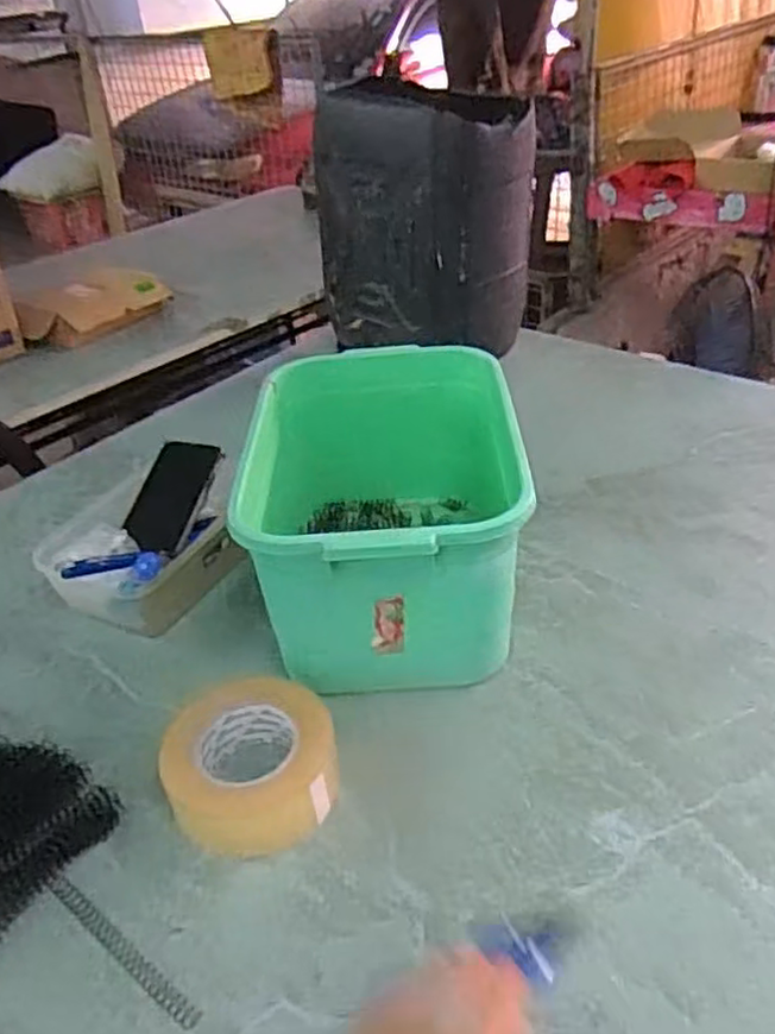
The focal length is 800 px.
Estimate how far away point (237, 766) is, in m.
0.604
